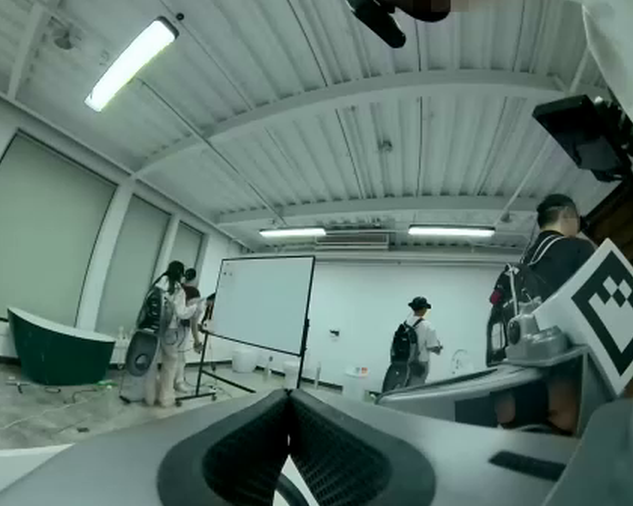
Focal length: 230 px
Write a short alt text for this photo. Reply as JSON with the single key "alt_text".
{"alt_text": "Wide-angle view from a gripper of a bright room with people, a whiteboard on a stand and a green bathtub."}
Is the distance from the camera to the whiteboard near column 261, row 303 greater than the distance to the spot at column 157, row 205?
no
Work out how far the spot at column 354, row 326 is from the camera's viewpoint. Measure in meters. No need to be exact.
5.2
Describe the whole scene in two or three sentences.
A wide-angle view past dark gripper fingers shows a bright room with white walls and a ribbed white ceiling with strip lights. A few people, some wearing backpacks, stand around the room near a whiteboard on a wheeled stand. A dark green bathtub sits on the left by the covered windows, and a black-and-white marker is visible on the right.
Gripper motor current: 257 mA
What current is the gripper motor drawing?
The gripper motor is drawing 257 mA.
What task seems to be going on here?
People with handheld gear working in a bathroom-fixture room, possibly collecting data
